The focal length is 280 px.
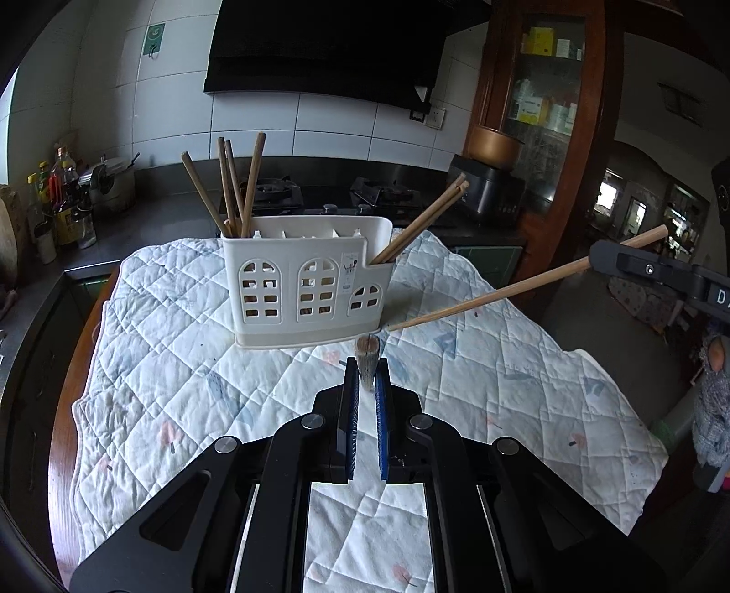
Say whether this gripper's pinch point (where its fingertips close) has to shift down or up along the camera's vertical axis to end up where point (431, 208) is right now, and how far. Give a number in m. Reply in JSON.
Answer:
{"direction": "up", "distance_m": 0.118}

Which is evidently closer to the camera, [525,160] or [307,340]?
[307,340]

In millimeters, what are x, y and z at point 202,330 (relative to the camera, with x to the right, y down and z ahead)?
(-214, 46, 317)

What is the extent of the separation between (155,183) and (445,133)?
50.13 inches

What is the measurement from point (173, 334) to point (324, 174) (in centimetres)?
91.6

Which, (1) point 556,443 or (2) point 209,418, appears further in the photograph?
(1) point 556,443

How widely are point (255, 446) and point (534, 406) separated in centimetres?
35.6

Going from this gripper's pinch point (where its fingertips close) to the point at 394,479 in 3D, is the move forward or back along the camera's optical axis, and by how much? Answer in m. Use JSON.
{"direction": "back", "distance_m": 0.065}

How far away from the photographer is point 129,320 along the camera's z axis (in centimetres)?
29.7

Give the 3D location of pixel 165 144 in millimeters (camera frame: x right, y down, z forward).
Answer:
(-734, -545, 713)

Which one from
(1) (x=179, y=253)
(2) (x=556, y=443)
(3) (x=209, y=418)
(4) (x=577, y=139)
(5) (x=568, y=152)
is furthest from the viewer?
(5) (x=568, y=152)

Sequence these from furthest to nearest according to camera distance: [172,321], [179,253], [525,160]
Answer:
[525,160] → [179,253] → [172,321]

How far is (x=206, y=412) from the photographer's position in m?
0.230

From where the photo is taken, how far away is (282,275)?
272 mm

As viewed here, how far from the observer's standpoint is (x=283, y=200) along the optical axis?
77.7cm

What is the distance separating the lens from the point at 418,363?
34.2 cm

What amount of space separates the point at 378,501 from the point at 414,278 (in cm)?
38.6

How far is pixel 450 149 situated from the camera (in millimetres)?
1221

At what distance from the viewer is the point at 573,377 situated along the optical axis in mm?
343

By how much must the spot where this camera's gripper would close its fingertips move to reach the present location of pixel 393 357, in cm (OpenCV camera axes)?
(3.2, 4.3, 21.3)

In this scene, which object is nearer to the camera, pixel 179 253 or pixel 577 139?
pixel 179 253

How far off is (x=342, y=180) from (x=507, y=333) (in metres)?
0.915

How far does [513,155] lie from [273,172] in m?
0.909

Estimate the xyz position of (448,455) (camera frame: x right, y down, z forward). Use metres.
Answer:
(0.021, 0.042, 0.063)

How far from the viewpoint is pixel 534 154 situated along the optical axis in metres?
0.964

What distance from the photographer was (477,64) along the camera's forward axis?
0.962 meters

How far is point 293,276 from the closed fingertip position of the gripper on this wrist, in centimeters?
17.1
